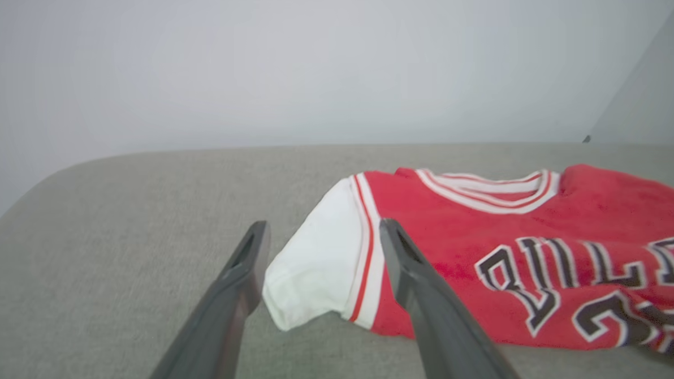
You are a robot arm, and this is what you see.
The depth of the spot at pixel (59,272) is 22 centimeters.
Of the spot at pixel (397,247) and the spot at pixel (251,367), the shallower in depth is the spot at pixel (397,247).
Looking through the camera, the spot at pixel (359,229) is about 24 centimeters away.
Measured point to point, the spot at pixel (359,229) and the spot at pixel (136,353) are 18 centimeters apart.
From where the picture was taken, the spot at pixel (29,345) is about 17 centimeters away.
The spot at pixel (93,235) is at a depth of 25 centimeters.
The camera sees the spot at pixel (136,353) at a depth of 17 centimeters.
